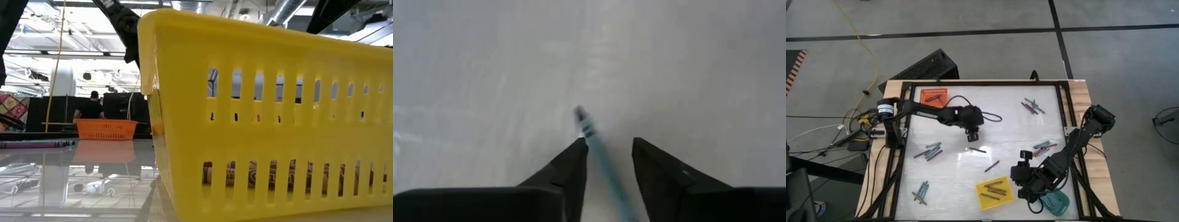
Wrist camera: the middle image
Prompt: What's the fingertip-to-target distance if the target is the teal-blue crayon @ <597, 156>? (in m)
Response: That's about 0.012 metres.

